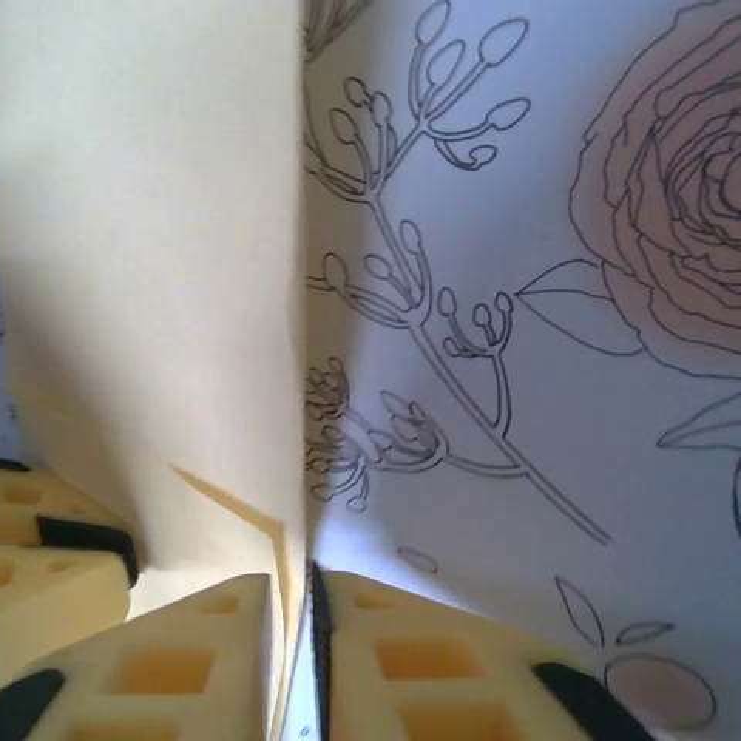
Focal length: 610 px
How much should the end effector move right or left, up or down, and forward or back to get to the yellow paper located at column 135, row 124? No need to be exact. 3 cm left; 7 cm up; 5 cm forward.
